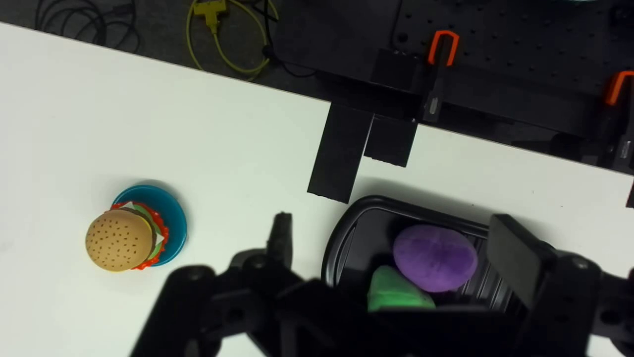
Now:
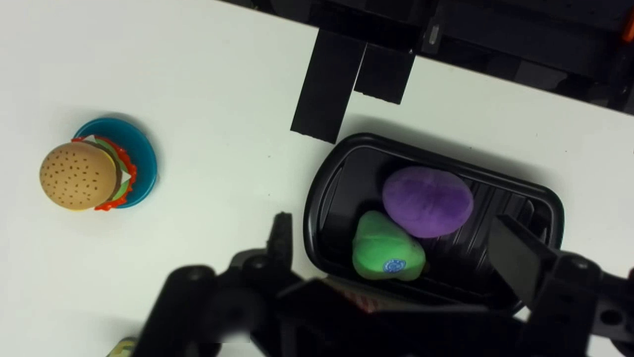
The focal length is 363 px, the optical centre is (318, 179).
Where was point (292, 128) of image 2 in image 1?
[308, 190]
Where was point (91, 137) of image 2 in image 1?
[129, 203]
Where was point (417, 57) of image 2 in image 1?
[419, 125]
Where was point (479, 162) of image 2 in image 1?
[481, 218]
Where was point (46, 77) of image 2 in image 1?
[90, 151]
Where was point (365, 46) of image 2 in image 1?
[373, 117]
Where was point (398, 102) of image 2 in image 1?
[404, 165]
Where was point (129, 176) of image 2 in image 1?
[162, 238]
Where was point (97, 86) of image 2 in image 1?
[135, 157]
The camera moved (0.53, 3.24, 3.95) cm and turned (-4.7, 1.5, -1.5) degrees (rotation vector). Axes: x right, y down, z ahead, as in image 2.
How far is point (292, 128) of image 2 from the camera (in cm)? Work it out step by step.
In image 1: (308, 190)
Lens distortion: small
Without the rotation = (308, 190) rotated by (4.7, -1.5, 1.5) degrees = (299, 160)
Disparity in y = 160 − 128 = 32 px
Pixels from centre = 160 − 179 = -19 px
Depth = (focal length × move down − pixels from centre × move ahead) / disparity = (363 × 3.24 − (-19) × 3.95) / 32 = (1176.12 − (-75.05)) / 32 = 1251.17 / 32 = 39.1 cm
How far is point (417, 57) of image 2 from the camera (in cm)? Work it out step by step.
In image 1: (419, 125)
Lens distortion: small
Without the rotation = (419, 125) rotated by (4.7, -1.5, 1.5) degrees = (412, 97)
Disparity in y = 97 − 57 = 40 px
Pixels from centre = 97 − 179 = -82 px
Depth = (focal length × move down − pixels from centre × move ahead) / disparity = (363 × 3.24 − (-82) × 3.95) / 40 = (1176.12 − (-323.9)) / 40 = 1500.02 / 40 = 37.5 cm
